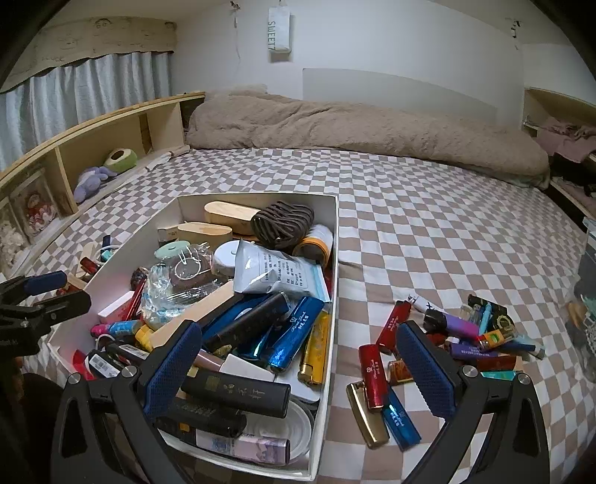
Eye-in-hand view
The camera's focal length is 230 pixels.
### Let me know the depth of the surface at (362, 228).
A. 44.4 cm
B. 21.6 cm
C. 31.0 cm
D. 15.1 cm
A

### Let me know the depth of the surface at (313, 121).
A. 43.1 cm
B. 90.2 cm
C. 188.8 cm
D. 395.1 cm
B

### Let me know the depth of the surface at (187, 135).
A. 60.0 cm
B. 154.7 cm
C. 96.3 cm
C

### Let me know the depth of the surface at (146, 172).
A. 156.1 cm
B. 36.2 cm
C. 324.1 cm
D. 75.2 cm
D

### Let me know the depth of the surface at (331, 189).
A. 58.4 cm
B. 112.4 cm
A

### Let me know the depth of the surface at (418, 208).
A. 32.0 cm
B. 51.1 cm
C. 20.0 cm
B

